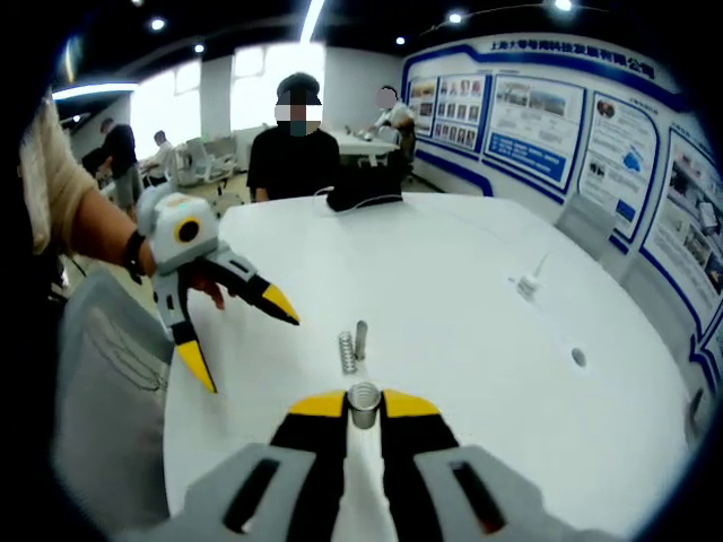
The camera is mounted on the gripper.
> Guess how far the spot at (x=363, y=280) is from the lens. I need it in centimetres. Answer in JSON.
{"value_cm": 38.1}
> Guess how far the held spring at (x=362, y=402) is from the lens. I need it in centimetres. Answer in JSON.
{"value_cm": 11.6}
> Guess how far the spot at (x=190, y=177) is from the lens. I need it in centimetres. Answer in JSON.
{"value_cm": 315.1}
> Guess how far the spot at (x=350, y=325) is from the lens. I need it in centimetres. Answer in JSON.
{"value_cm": 30.7}
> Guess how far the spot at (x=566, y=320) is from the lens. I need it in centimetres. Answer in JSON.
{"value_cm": 33.0}
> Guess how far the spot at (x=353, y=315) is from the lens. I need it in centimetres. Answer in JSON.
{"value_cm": 32.1}
